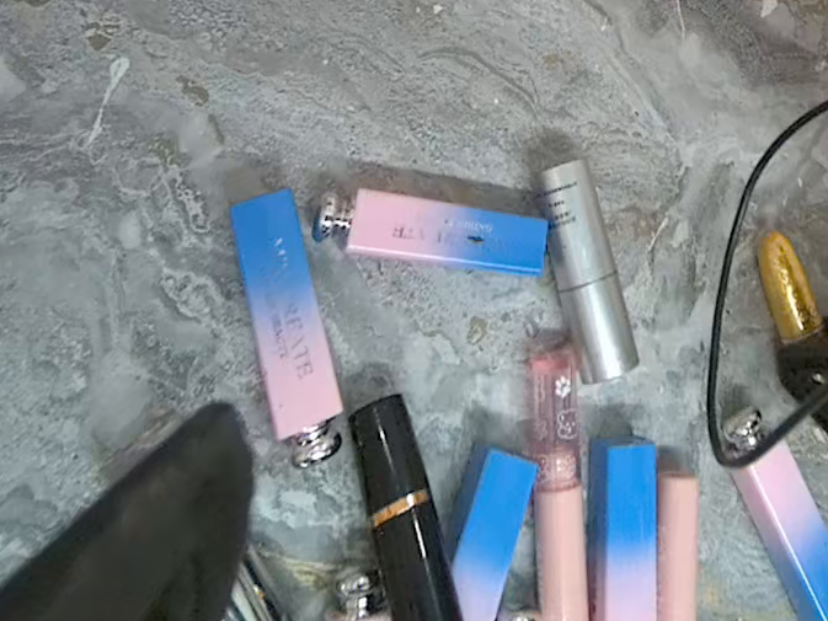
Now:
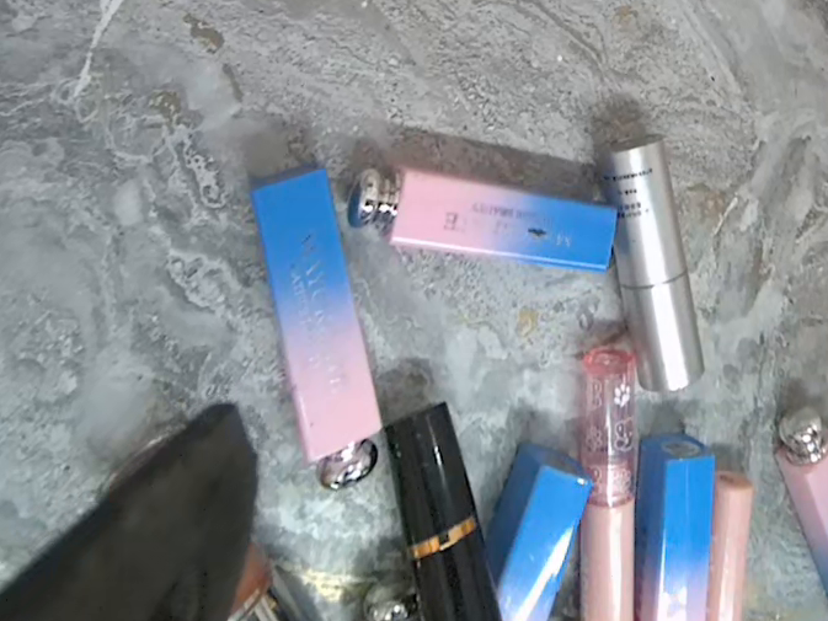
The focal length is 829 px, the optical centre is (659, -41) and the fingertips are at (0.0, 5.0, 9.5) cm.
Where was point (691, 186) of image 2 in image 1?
[622, 208]
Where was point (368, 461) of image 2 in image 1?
[331, 444]
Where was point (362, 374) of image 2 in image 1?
[325, 365]
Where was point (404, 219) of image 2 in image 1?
[357, 230]
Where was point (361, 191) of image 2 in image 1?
[321, 210]
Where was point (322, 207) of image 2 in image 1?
[290, 227]
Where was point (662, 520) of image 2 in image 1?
[607, 508]
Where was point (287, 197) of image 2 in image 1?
[255, 211]
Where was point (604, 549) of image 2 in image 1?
[554, 534]
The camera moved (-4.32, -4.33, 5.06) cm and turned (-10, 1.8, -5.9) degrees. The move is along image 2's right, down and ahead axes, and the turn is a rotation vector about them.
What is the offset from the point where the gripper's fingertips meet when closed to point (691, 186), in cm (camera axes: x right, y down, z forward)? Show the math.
Match in image 1: (622, 208)
Lens distortion: small
With the camera's turn undone = (622, 208) rotated by (10, -1.8, 5.9) degrees = (580, 51)
Shift in y = 51 - 186 = -135 px
Pixels from centre = 51 - (-41) = 92 px
Depth = (focal length * move down - pixels from centre * move ahead) / shift = (829 * (-4.33) - 92 * 5.06) / (-135) = (-3589.57 - 465.52) / (-135) = -4055.09 / (-135) = 30.0 cm
Right of the camera ~ 1.2 cm
Down from the camera ~ 7.7 cm
Offset = (right, down, depth) - fingertips = (1.2, 7.7, 30.0) - (0.0, 5.0, 9.5) = (1.2, 2.7, 20.5) cm
Between the fingers? no
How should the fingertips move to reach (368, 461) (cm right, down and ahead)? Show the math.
Match in image 1: (331, 444)
Lens distortion: small
With the camera's turn undone = (331, 444) rotated by (10, -1.8, 5.9) degrees = (289, 237)
Shift in y = 237 - 461 = -224 px
Pixels from centre = 237 - (-41) = 278 px
Depth = (focal length * move down - pixels from centre * move ahead) / shift = (829 * (-4.33) - 278 * 5.06) / (-224) = (-3589.57 - 1406.68) / (-224) = -4996.25 / (-224) = 22.3 cm
Right of the camera ~ -7.8 cm
Down from the camera ~ 12.6 cm
Offset = (right, down, depth) - fingertips = (-7.8, 12.6, 22.3) - (0.0, 5.0, 9.5) = (-7.8, 7.6, 12.8) cm
Between the fingers? no
